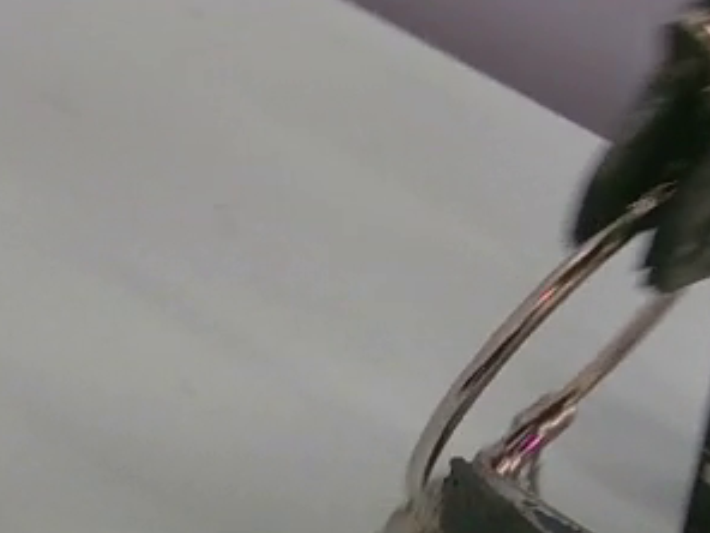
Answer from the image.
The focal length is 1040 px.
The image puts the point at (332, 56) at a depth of 69.8 centimeters.
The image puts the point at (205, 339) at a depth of 48.8 centimeters.
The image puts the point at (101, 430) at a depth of 43.0 centimeters.
